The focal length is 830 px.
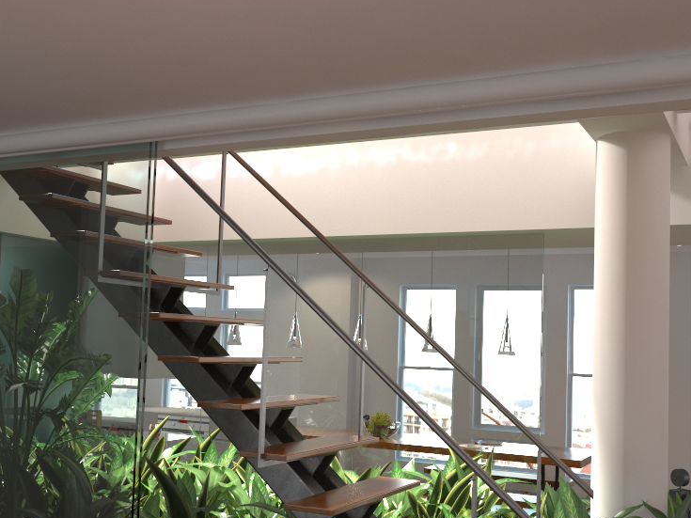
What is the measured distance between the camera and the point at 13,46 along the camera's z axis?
89.3 inches

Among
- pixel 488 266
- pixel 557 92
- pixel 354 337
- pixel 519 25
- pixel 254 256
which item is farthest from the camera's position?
pixel 254 256

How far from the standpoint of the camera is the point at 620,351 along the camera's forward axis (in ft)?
11.9

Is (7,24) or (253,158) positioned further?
(253,158)

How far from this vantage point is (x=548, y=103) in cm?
242

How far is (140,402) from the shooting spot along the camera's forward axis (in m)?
2.97

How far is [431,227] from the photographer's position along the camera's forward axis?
5.00 metres

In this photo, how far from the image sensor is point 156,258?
615cm

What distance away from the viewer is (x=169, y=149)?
308 cm

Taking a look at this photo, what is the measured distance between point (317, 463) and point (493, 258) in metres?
2.15

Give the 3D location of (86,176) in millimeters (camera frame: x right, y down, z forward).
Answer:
(-967, -308, 3152)

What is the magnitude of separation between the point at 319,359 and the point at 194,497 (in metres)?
1.74

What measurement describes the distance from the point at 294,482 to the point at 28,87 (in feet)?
5.53

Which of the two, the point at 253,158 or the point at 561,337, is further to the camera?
the point at 561,337

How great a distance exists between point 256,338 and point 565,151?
2384 millimetres

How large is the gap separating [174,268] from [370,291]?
1.60m

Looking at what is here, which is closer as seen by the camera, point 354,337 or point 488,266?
point 488,266

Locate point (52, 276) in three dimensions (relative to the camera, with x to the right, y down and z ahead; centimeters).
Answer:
(-111, 7, 318)

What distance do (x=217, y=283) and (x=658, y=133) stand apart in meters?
2.11

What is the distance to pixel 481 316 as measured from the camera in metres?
4.95

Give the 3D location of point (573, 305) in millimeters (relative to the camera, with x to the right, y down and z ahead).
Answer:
(2566, 520, 9343)

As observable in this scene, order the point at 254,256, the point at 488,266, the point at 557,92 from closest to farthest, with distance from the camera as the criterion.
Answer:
the point at 557,92, the point at 488,266, the point at 254,256

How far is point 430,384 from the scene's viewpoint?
5.05 meters
